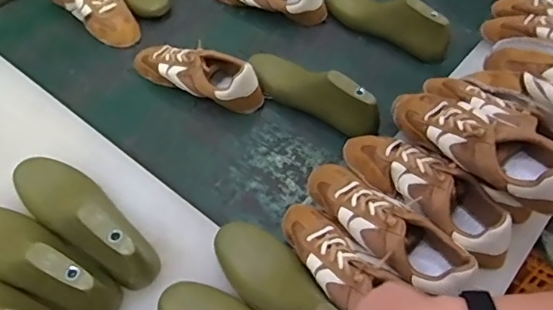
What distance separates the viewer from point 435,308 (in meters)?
0.45

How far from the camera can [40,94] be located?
0.84 meters

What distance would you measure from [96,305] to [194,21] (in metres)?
0.63

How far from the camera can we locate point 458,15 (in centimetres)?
101.3

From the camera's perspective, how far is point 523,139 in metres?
0.61

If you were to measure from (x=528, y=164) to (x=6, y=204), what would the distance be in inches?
27.43

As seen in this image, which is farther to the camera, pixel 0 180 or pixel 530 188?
pixel 0 180

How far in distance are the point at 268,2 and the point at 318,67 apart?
158 mm

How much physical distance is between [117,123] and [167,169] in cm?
13.7

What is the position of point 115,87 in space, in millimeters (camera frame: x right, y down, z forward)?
(-289, -121, 903)

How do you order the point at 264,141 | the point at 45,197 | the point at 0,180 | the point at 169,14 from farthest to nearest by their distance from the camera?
the point at 169,14 > the point at 264,141 > the point at 0,180 > the point at 45,197

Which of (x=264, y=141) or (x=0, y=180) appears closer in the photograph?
(x=0, y=180)

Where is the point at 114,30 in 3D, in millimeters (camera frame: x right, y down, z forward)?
(-310, -239, 966)

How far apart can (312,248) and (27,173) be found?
1.318 ft

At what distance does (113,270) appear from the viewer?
2.060 ft

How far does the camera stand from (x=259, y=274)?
0.59 metres

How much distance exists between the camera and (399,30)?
91.8 cm

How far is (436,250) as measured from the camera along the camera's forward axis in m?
0.65

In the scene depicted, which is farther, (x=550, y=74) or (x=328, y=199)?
(x=550, y=74)

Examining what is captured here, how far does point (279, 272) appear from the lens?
1.962 feet

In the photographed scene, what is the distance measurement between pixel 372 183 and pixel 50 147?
1.587 feet

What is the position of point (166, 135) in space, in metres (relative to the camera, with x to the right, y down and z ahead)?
(-0.180, -0.032, 0.829)

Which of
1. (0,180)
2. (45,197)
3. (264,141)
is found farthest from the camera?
(264,141)
